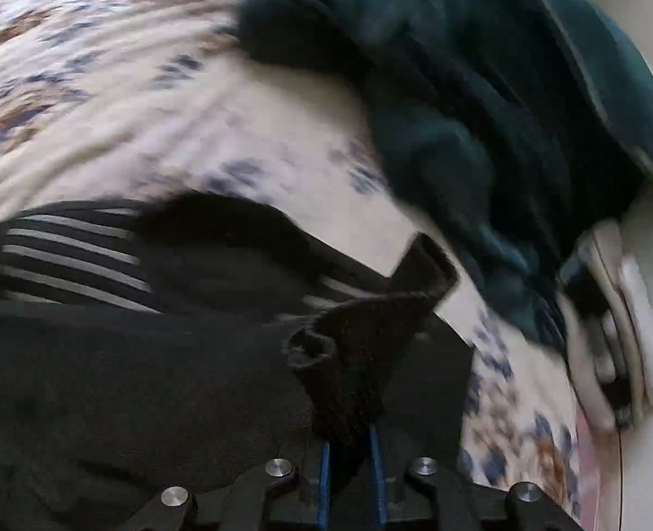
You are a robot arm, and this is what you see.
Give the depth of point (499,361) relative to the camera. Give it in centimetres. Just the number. 30.2
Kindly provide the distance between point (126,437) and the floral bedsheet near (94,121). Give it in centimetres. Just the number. 29.8
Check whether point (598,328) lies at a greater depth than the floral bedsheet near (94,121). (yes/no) Yes
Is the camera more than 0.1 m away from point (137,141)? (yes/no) Yes
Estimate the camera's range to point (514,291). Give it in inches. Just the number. 13.7
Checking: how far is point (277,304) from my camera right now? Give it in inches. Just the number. 9.6
